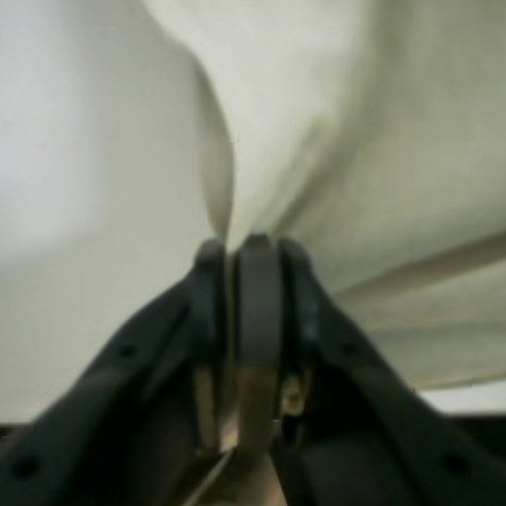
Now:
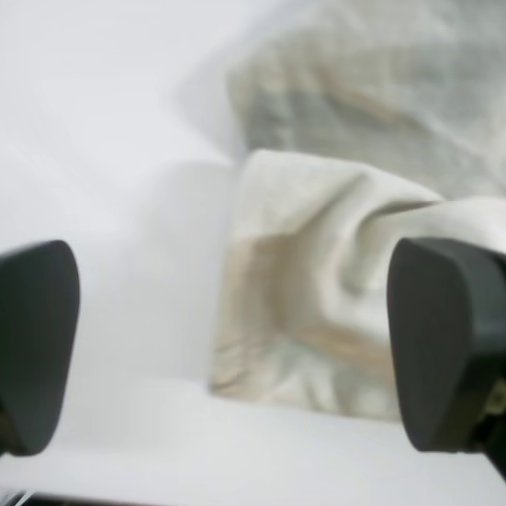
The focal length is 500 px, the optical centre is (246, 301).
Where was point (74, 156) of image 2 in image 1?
[21, 163]
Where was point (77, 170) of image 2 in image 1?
[26, 174]
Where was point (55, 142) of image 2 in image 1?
[4, 156]
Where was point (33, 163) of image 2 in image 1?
out of view
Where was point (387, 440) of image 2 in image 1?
hidden
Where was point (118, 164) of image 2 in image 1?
[52, 162]
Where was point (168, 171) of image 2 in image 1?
[88, 158]
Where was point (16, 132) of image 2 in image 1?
out of view
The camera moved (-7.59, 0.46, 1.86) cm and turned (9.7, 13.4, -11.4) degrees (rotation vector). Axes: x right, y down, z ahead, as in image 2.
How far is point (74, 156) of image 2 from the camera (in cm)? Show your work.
Same point in image 1: (21, 163)
Lens distortion: small
Corrected for the turn = (21, 163) rotated by (-9.7, -13.4, 11.4) degrees = (-96, 181)
Parallax in x = -96 - 74 = -170 px
Pixels from centre = -96 - 246 = -342 px
Depth = (focal length * move right - pixels from centre * move ahead) / parallax = (500 * (-7.59) - (-342) * 1.86) / (-170) = (-3795 - (-636.12)) / (-170) = -3158.88 / (-170) = 18.6 cm
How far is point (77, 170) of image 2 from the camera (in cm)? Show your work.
Same point in image 1: (26, 174)
Lens distortion: small
Corrected for the turn = (26, 174) rotated by (-9.7, -13.4, 11.4) degrees = (-94, 193)
Parallax in x = -94 - 77 = -171 px
Pixels from centre = -94 - 246 = -340 px
Depth = (focal length * move right - pixels from centre * move ahead) / parallax = (500 * (-7.59) - (-340) * 1.86) / (-171) = (-3795 - (-632.4)) / (-171) = -3162.6 / (-171) = 18.5 cm
